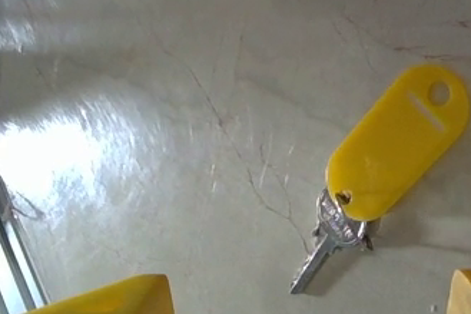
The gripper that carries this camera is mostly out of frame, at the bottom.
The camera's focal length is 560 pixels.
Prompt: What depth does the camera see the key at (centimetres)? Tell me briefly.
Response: Looks like 14.5 cm.

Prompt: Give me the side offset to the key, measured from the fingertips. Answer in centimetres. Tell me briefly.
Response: 2.4 cm to the right or so.

